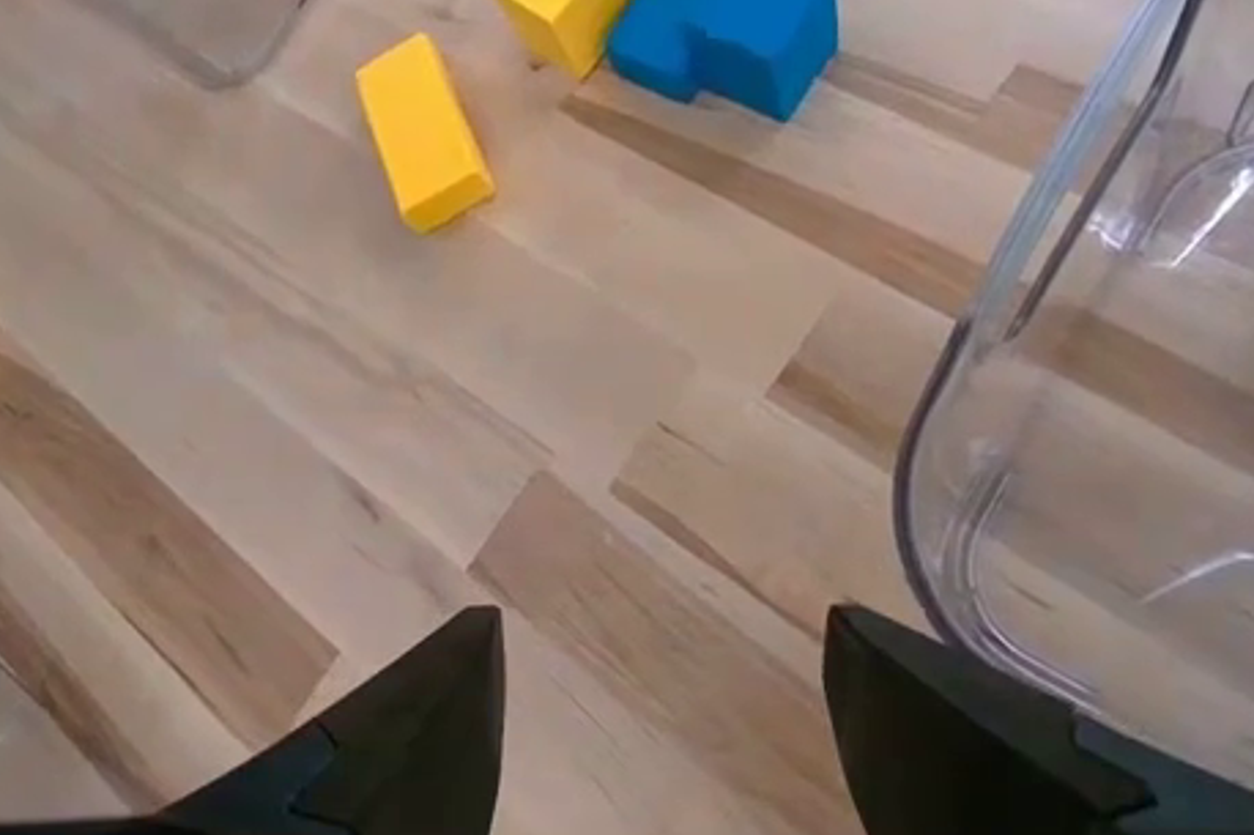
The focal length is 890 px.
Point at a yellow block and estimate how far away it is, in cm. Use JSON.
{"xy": [420, 127], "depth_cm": 28.5}
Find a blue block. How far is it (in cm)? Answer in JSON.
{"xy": [748, 47], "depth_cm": 23.7}
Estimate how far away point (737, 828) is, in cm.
22.7
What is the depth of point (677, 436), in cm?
25.3
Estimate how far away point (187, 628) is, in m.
0.294
